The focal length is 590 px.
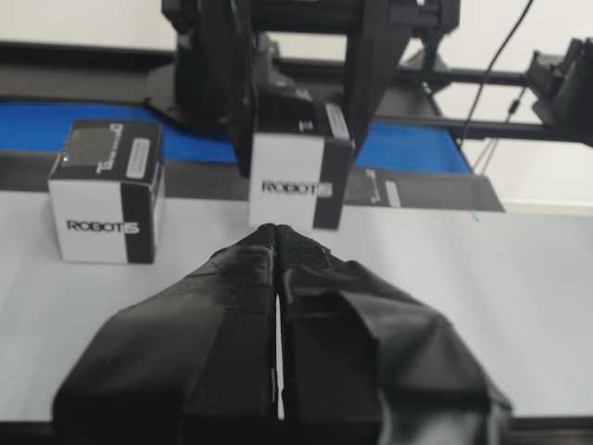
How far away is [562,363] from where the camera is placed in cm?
27.7

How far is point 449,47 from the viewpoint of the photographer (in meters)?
1.038

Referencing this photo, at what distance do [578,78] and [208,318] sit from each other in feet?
1.885

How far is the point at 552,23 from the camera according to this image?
1050 millimetres

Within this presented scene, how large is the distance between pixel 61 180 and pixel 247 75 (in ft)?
0.346

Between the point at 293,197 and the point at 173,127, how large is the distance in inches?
11.57

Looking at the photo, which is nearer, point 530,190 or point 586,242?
point 586,242

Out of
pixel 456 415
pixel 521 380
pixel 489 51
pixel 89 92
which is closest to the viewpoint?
pixel 456 415

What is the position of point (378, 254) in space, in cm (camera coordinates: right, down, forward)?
(5.1, 2.0, 32.6)

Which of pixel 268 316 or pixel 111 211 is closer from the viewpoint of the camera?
pixel 268 316

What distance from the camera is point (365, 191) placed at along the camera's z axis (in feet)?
1.294

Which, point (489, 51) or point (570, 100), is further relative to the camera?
point (489, 51)

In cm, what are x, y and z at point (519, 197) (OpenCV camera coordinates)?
(54.8, -5.1, 137.9)

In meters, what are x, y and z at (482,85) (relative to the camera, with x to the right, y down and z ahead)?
(0.214, -0.145, 0.642)

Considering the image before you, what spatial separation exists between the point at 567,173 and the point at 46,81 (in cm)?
122.4

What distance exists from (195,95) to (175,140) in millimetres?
49

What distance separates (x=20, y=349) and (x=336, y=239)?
169 mm

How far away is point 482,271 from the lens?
0.324 metres

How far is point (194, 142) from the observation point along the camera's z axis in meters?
0.488

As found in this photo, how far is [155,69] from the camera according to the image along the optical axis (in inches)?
23.63

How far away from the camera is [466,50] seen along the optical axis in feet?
3.409

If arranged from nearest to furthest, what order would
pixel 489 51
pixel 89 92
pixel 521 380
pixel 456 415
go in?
pixel 456 415 → pixel 521 380 → pixel 89 92 → pixel 489 51

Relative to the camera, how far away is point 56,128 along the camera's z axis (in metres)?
0.498
